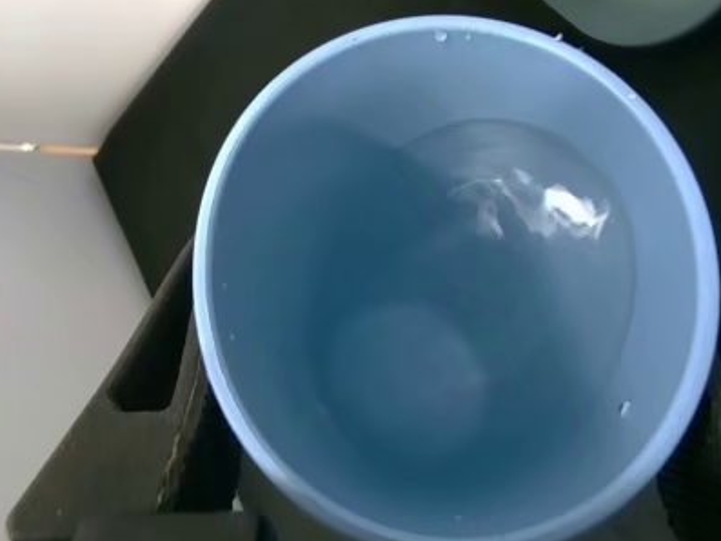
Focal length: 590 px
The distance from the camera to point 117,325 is 390 millimeters.
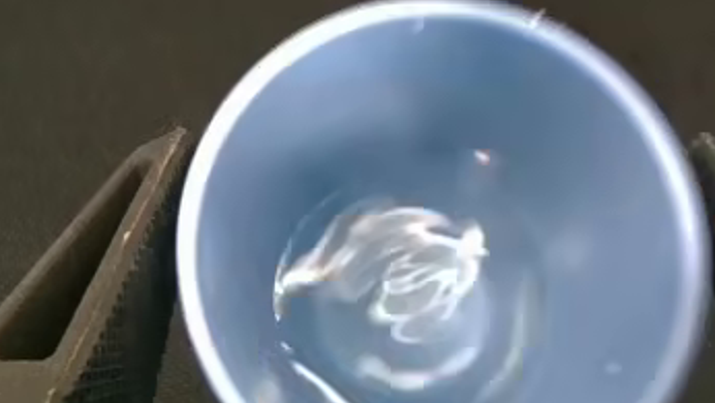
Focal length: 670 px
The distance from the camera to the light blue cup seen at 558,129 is 106 millimeters.
